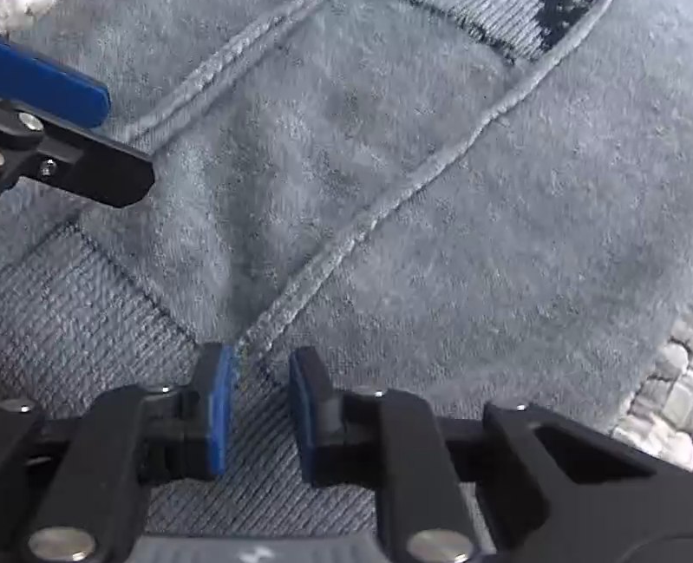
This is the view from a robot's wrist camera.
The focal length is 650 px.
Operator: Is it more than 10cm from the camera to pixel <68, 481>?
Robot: no
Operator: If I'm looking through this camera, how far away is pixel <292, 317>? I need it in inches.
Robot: 7in
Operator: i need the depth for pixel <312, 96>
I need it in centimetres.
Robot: 22cm
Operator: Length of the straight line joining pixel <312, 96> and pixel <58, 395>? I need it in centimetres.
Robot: 13cm
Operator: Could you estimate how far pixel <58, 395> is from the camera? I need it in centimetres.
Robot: 17cm
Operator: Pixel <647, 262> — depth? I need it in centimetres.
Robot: 19cm
